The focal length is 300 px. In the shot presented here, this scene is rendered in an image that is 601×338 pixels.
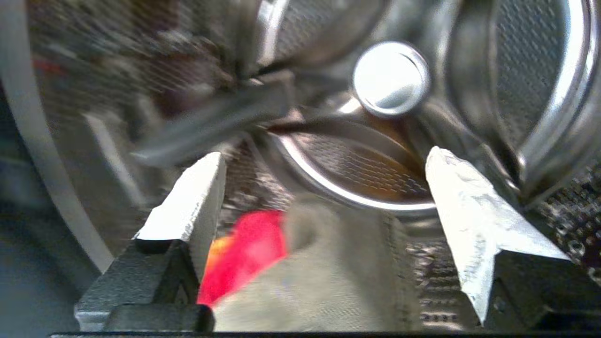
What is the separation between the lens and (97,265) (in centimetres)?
25.6

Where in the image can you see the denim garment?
(319, 281)

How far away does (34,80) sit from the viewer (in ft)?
0.711

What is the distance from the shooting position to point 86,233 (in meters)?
0.254

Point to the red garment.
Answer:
[249, 249]

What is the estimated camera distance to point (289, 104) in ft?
1.810

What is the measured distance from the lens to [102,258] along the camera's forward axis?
0.259 m
